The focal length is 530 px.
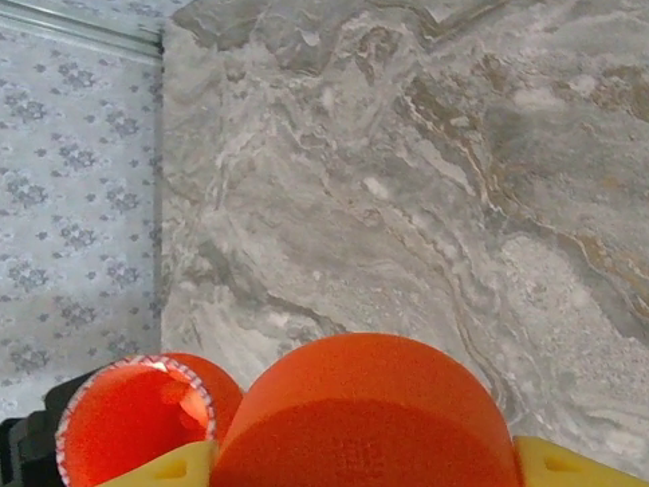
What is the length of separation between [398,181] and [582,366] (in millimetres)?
207

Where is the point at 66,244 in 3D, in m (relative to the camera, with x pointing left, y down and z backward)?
(0.374, 0.003, -0.785)

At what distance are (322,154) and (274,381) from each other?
0.45 meters

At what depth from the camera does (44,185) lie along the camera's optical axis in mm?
768

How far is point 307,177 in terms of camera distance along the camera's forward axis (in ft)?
1.76

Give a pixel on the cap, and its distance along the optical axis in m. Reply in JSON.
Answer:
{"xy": [368, 470], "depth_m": 0.076}

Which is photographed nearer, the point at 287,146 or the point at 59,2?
the point at 287,146

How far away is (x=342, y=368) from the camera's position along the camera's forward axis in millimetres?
81

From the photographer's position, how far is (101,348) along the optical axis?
81.5 cm

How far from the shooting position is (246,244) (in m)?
0.62

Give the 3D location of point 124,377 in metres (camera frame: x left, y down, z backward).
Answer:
(0.057, 0.038, -0.150)

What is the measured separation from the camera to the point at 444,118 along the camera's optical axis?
1.343ft

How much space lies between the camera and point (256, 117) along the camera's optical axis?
1.988 feet

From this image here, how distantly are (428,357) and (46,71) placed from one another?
32.87 inches

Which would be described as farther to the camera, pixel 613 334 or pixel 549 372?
pixel 549 372

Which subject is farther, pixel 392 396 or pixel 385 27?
pixel 385 27

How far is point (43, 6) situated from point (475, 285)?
0.70 m

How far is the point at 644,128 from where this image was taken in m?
0.30
